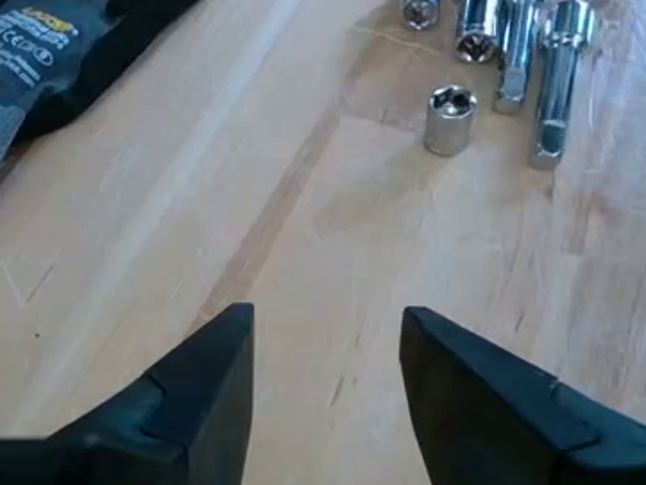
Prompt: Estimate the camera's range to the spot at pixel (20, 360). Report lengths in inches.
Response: 7.3

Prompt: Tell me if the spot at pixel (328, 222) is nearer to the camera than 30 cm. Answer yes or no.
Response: yes

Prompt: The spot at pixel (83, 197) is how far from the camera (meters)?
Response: 0.218

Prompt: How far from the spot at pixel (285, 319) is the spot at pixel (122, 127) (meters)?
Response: 0.112

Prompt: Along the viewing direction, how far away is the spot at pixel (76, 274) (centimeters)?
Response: 20.1

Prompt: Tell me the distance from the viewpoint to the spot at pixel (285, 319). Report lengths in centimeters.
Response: 18.9

